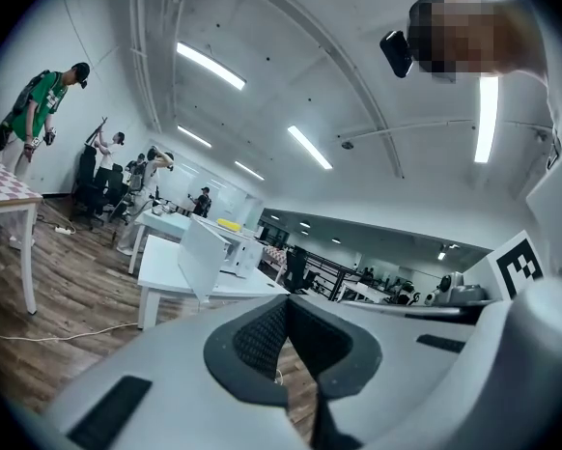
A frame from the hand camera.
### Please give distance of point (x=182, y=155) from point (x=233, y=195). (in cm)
Best guess: 252.7 cm.

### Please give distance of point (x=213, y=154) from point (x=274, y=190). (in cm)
Best guess: 293.3 cm.

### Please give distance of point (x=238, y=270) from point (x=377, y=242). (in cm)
Best guess: 602.1 cm.

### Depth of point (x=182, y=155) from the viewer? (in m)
Point (x=182, y=155) sits about 4.584 m away.

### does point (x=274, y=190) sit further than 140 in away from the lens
yes

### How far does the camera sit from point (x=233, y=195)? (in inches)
231.6 in from the camera.

